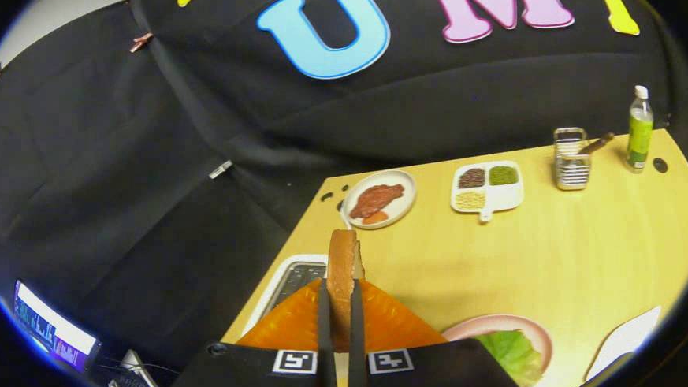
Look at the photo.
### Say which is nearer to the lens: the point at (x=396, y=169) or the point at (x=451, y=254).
In this photo, of the point at (x=396, y=169) and the point at (x=451, y=254), the one closer to the camera is the point at (x=451, y=254).

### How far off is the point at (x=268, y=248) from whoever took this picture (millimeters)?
From the lens, the point at (x=268, y=248) is about 1121 mm away.

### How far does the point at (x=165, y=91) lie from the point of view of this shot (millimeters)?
Seen from the camera, the point at (x=165, y=91) lies at a depth of 830 mm.

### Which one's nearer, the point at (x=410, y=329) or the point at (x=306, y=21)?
Between the point at (x=410, y=329) and the point at (x=306, y=21), the one more in the foreground is the point at (x=410, y=329).

